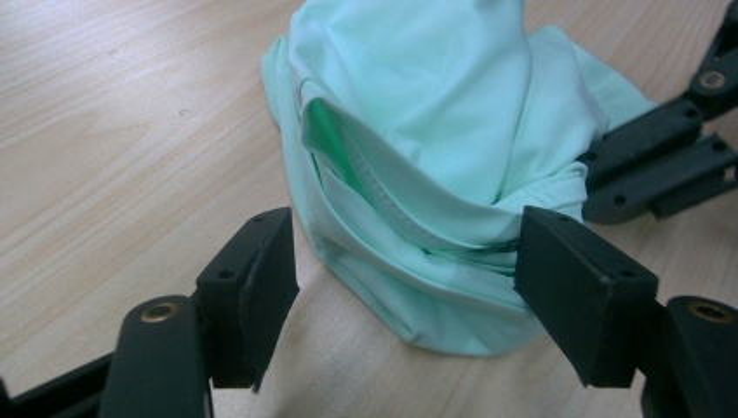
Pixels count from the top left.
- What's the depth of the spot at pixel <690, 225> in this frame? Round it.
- approx. 15 centimetres
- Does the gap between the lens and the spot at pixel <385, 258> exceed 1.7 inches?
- yes
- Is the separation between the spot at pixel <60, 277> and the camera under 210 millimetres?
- yes
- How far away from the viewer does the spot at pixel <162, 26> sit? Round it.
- approx. 19 centimetres
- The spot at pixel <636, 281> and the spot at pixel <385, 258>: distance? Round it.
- approx. 5 centimetres
